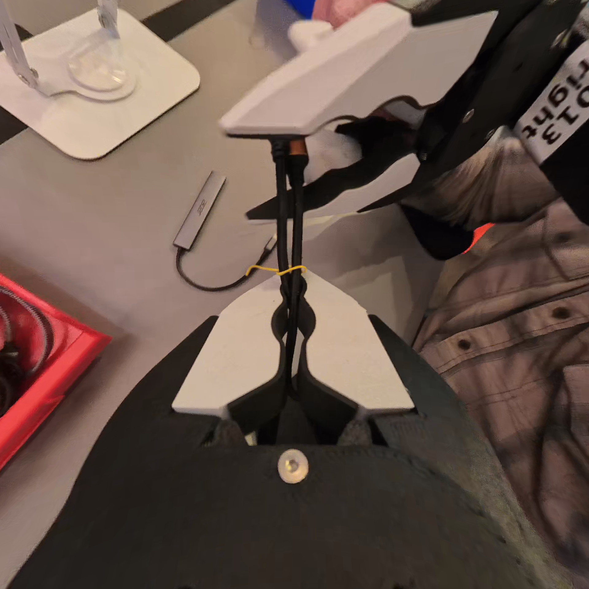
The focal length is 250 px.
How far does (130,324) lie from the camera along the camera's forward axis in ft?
0.914

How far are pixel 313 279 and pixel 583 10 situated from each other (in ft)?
0.571

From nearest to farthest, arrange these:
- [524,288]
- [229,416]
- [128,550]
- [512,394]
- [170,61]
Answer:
[128,550] → [229,416] → [512,394] → [524,288] → [170,61]

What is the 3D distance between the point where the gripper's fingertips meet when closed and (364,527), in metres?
0.113

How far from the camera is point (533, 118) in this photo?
13.0 centimetres

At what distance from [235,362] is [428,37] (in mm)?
120

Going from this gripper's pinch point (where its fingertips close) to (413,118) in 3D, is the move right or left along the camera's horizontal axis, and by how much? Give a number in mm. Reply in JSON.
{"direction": "right", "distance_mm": 64}

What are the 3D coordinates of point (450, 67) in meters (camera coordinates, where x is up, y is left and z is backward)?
(0.086, -0.059, -0.094)

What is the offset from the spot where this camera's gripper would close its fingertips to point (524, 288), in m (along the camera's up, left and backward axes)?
(-0.004, -0.262, -0.139)

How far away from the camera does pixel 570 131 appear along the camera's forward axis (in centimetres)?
11.6

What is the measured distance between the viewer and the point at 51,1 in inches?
13.26

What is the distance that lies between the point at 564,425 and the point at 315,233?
33.8 cm

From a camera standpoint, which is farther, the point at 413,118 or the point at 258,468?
the point at 413,118

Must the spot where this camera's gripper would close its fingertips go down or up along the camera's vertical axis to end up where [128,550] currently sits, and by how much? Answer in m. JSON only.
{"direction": "down", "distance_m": 0.051}

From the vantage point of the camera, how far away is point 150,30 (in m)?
0.371

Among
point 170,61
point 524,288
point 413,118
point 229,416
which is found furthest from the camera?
point 170,61

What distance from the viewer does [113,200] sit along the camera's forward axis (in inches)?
11.94

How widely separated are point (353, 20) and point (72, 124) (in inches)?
15.38

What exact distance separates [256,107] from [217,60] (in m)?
0.460

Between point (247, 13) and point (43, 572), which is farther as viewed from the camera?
point (247, 13)

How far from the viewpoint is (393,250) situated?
1.360ft

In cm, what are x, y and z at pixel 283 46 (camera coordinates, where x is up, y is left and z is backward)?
(44.5, 1.9, -44.3)

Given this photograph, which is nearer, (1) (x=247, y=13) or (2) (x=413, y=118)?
(2) (x=413, y=118)

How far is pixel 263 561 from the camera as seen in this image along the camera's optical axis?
38 millimetres

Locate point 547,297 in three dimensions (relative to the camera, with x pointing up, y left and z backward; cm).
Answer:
(-0.3, -27.0, -26.4)

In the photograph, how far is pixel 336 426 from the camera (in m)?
0.070

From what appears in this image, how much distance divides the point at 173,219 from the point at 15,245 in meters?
0.159
